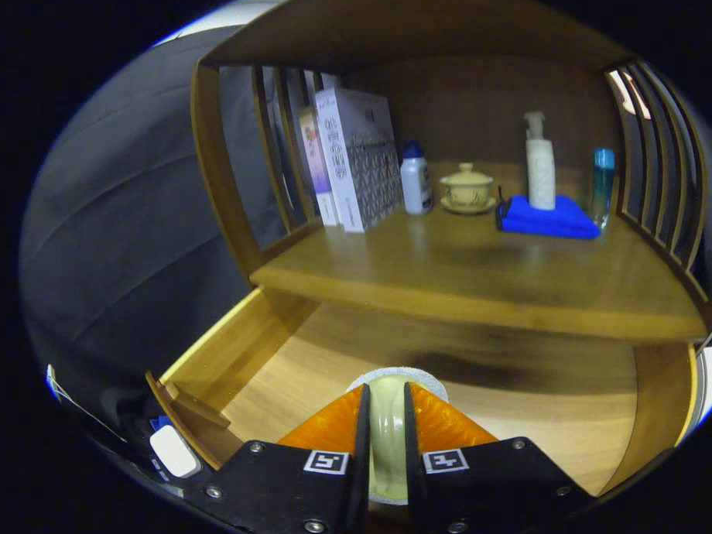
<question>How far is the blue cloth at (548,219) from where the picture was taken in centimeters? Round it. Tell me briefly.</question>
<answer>The camera is 26 cm from the blue cloth at (548,219).</answer>
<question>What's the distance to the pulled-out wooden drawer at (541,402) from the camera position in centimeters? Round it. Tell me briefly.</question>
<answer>Looks like 17 cm.</answer>
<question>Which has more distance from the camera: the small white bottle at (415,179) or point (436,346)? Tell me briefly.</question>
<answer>The small white bottle at (415,179) is the farther one.</answer>
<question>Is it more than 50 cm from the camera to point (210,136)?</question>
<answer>No</answer>
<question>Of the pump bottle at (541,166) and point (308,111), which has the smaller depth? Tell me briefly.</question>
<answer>Closer: the pump bottle at (541,166)</answer>
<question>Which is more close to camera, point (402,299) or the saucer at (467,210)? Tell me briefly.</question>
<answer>Point (402,299) sits closer.</answer>
